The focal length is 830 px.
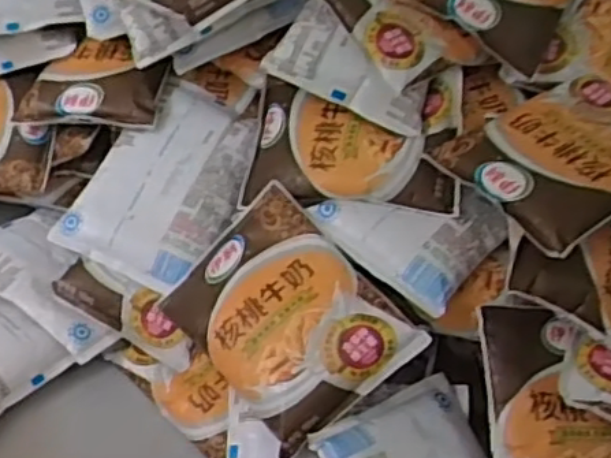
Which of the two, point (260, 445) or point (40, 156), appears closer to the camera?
point (260, 445)

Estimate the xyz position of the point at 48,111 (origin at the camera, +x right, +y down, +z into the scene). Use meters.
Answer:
(-0.162, -0.074, 0.527)

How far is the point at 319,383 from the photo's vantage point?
0.423m

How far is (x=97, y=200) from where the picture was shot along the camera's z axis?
19.86 inches

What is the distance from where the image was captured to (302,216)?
0.468 m

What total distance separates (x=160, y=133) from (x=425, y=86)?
164 millimetres

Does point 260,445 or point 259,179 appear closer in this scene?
point 260,445

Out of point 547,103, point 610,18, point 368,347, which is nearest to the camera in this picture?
point 368,347

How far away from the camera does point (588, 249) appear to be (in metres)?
0.422

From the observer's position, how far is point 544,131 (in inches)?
17.80

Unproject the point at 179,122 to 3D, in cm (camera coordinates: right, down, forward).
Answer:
(-7.8, -6.6, 51.9)

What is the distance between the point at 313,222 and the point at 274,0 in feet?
0.485

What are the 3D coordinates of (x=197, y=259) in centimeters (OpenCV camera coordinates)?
(-6.3, 1.8, 48.5)

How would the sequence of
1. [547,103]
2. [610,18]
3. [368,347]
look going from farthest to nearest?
[610,18]
[547,103]
[368,347]

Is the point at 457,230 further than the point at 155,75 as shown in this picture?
No

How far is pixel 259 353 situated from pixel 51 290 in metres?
0.147

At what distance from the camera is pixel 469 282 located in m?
0.462

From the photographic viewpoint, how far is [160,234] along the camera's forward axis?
1.618ft

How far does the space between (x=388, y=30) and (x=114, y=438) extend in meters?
0.275

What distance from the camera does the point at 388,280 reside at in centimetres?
45.4

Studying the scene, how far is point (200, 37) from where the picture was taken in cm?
51.1

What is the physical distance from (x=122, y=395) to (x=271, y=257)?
4.78 inches

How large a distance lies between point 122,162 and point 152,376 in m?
0.132
